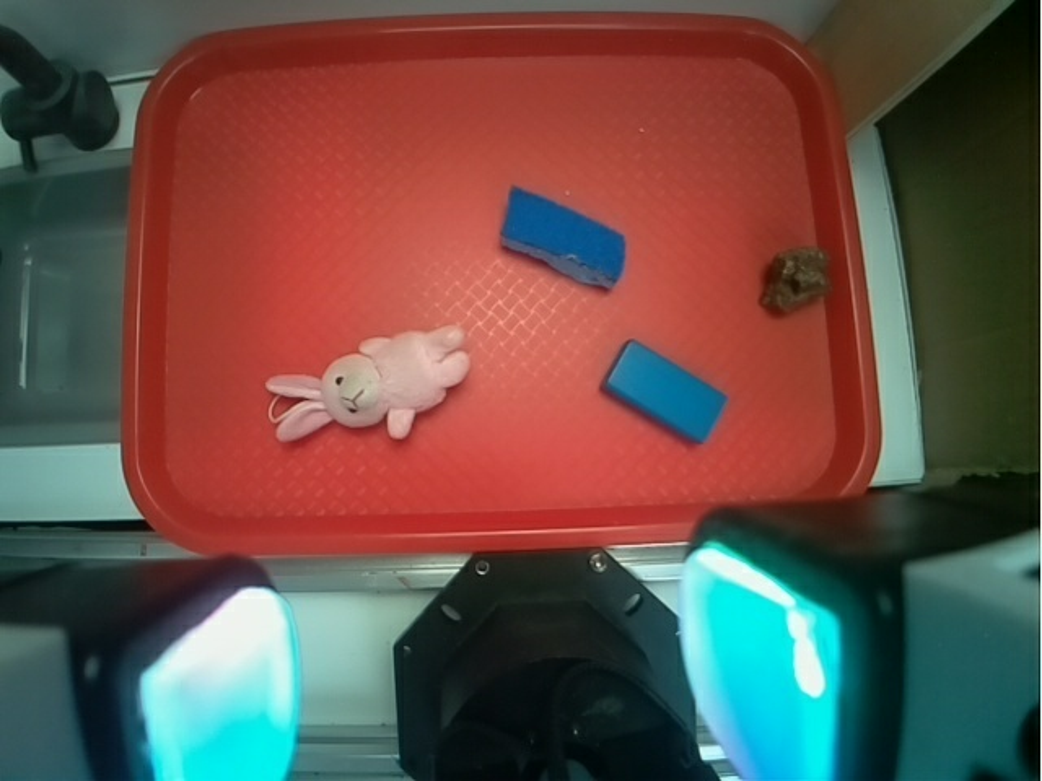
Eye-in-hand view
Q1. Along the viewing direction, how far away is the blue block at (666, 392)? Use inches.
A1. 11.5

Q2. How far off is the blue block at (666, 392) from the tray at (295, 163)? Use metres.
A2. 0.254

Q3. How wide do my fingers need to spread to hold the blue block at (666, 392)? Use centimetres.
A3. 3.2

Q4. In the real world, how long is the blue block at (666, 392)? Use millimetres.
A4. 66

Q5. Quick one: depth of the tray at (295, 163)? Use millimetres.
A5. 315

